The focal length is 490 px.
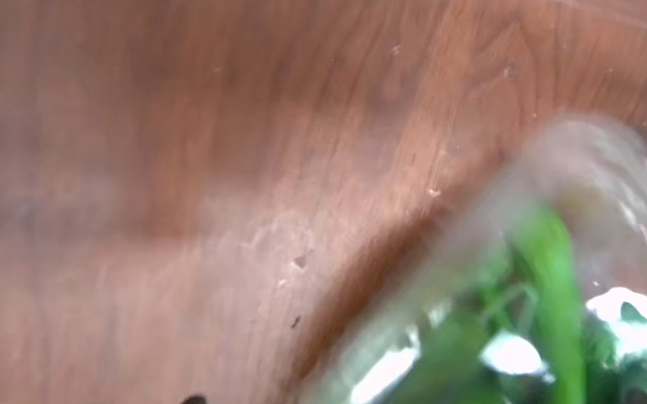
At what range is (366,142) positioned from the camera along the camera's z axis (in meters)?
0.14

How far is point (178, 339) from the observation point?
5.88 inches

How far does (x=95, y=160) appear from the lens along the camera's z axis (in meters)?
0.13

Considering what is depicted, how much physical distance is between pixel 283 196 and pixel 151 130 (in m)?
0.04

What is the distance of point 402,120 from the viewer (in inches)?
5.35

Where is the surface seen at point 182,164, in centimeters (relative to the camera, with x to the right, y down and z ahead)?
(-3.3, -1.0, 13.0)

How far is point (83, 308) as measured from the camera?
14.1 centimetres

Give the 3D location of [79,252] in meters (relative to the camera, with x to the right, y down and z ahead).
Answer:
(-0.056, 0.010, 0.135)

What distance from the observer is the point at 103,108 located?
0.12 metres

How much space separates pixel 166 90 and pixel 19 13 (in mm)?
30

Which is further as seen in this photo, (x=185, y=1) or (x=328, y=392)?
(x=328, y=392)

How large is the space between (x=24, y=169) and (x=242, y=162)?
46 millimetres

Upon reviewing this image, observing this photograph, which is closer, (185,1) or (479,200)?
(185,1)

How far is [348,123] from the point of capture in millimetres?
133

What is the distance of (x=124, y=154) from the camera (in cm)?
12.7

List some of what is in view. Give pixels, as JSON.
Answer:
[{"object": "peppers", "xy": [546, 287]}]

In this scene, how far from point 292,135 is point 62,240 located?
57mm
